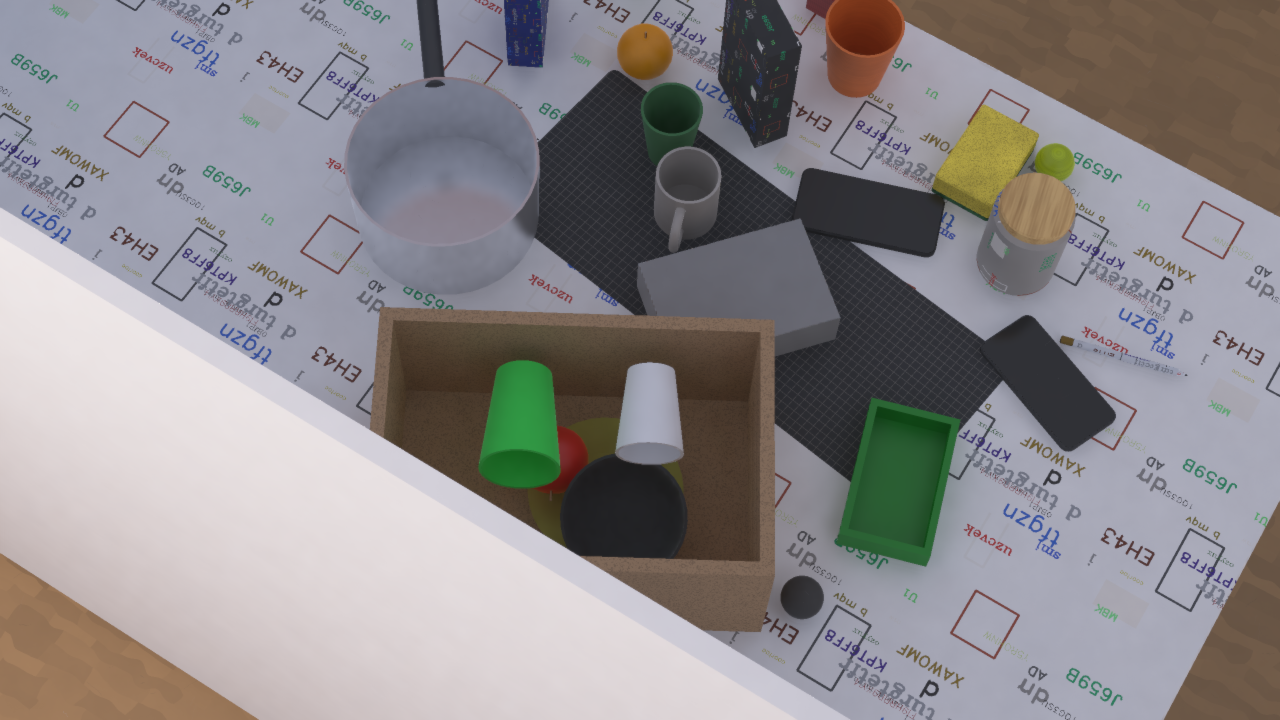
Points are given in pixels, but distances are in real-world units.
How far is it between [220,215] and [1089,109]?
1.597 m

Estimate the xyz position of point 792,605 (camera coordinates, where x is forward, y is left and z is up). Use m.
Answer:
(2.071, -0.149, -0.239)

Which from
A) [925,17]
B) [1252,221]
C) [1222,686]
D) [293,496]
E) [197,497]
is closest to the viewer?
[293,496]

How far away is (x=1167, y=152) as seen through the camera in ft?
10.888

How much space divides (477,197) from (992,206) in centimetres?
55.1

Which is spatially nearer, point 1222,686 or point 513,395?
point 513,395

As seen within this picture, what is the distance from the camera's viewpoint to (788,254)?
221.0 cm

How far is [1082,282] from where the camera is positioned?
2.265 m

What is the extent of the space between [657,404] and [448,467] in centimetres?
25.8

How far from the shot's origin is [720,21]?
2.392 meters

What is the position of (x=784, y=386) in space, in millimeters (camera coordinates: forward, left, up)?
(2206, -150, -27)

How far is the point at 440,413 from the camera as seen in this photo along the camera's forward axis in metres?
2.181

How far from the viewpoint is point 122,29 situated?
7.772 feet

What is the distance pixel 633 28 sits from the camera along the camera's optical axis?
2324 millimetres

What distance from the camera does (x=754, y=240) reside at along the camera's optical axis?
2.216 m

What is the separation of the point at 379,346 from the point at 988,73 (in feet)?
2.581

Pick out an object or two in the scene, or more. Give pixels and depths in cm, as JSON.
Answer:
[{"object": "sponge", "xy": [984, 161], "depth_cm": 228.4}, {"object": "mug", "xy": [686, 194], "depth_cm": 229.3}]

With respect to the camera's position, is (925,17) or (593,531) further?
(925,17)
